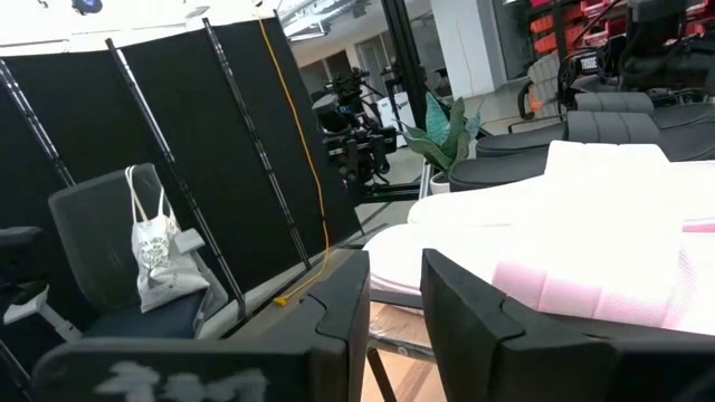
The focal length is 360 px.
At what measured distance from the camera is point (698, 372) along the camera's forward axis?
0.04 meters

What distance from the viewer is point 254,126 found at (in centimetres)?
237.3

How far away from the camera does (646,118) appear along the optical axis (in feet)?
1.10

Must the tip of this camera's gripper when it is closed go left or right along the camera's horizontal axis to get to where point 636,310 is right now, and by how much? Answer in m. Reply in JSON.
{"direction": "right", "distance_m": 0.113}

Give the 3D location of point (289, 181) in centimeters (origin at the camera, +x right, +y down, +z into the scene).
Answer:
(-48.6, -15.6, 253.0)

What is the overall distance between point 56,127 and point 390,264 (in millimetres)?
2194

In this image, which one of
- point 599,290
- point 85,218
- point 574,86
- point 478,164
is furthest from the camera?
point 85,218

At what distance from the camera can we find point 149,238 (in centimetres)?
137.4

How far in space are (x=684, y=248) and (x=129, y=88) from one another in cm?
239.0

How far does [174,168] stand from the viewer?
2.12 m

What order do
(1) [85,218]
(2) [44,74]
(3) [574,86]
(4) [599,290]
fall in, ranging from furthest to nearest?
1. (2) [44,74]
2. (1) [85,218]
3. (3) [574,86]
4. (4) [599,290]

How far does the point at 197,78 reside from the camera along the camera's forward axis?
217.2 centimetres

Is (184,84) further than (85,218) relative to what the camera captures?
Yes

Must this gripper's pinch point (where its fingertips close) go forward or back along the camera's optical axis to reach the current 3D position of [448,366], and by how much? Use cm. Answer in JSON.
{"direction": "back", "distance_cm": 2.7}

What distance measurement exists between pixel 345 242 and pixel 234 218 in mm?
874

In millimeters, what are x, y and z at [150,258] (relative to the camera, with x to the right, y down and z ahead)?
(-797, 209, 1366)

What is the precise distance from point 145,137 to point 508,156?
214.1 cm

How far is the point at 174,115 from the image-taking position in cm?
211.5

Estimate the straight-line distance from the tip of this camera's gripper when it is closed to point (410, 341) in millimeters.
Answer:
150

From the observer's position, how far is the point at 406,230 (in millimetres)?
316

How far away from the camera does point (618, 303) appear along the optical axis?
0.16 m

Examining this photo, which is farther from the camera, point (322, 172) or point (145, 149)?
point (322, 172)

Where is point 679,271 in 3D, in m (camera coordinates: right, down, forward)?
(0.146, 0.031, 0.163)

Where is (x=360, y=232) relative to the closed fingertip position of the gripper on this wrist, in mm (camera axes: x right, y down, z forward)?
(-3, 213, 2771)

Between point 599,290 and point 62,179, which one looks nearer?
point 599,290

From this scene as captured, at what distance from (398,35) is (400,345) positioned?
25.67 inches

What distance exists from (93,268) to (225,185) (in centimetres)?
94.2
